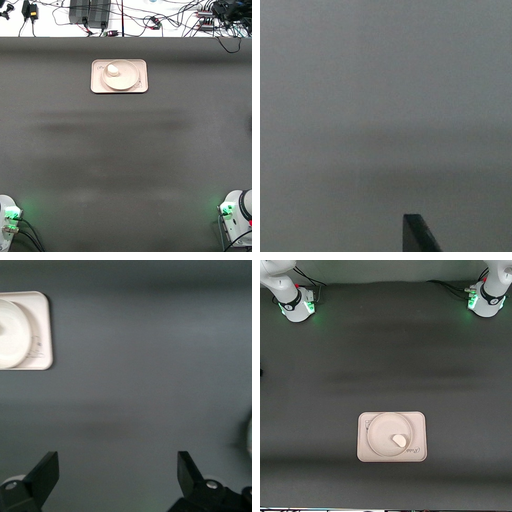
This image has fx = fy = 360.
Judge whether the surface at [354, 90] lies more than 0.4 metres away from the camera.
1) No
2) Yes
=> 2
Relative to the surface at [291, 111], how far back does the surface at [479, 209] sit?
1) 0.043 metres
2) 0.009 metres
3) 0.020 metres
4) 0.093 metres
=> 4
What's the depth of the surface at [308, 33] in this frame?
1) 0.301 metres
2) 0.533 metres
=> 2
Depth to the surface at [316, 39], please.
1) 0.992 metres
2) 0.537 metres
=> 2
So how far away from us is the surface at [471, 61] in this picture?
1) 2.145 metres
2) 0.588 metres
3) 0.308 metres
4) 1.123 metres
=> 2
